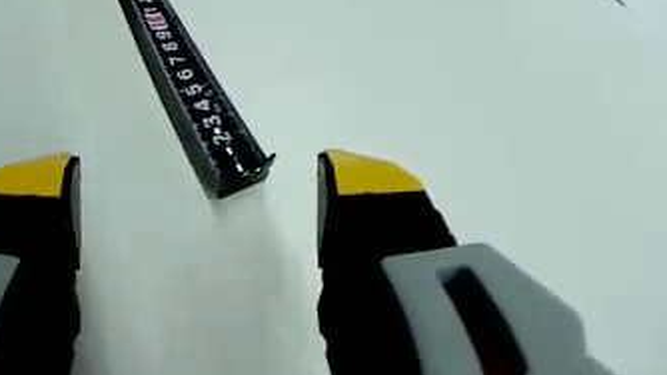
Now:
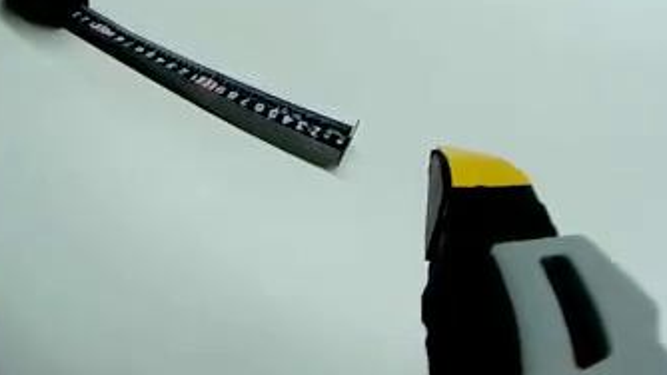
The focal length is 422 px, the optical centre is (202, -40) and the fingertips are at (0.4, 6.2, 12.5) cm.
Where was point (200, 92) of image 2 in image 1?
[142, 28]
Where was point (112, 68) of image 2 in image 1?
out of view
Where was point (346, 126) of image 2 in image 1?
[261, 155]
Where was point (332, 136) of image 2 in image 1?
[234, 158]
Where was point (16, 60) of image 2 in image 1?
out of view
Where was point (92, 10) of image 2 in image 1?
out of view
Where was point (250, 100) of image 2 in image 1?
[183, 61]
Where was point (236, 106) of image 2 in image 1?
[161, 60]
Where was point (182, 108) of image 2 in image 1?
[120, 38]
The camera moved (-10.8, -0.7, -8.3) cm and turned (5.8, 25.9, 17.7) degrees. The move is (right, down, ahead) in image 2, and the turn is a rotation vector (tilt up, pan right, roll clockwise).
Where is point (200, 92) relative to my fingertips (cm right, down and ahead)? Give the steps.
In image 1: (142, 28)
Lens distortion: small
Corrected for the turn = (142, 28) rotated by (-5.8, -25.9, -17.7) degrees = (-45, 141)
Disparity in x = -45 - 200 = -245 px
Pixels from centre = -45 - 202 = -247 px
Depth = (focal length · move right - pixels from centre · move ahead) / disparity = (422 · (-10.8) - (-247) · (-8.3)) / (-245) = (-4557.6 - 2050.1) / (-245) = -6607.7 / (-245) = 27.0 cm
Right of the camera ≈ -0.1 cm
Down from the camera ≈ 8.8 cm
From the fingertips = (right, down, depth) - fingertips = (-0.1, 8.8, 27.0) - (0.4, 6.2, 12.5) = (-0.5, 2.6, 14.5) cm
Between the fingers? no
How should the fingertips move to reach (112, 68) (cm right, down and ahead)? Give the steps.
In image 1: out of view, so can't triangulate
Depth by eye ≈ 29.9 cm
Right of the camera ≈ -6.6 cm
Down from the camera ≈ 8.0 cm
From the fingertips = (right, down, depth) - fingertips = (-6.6, 8.0, 29.9) - (0.4, 6.2, 12.5) = (-7.0, 1.8, 17.4) cm
Between the fingers? no
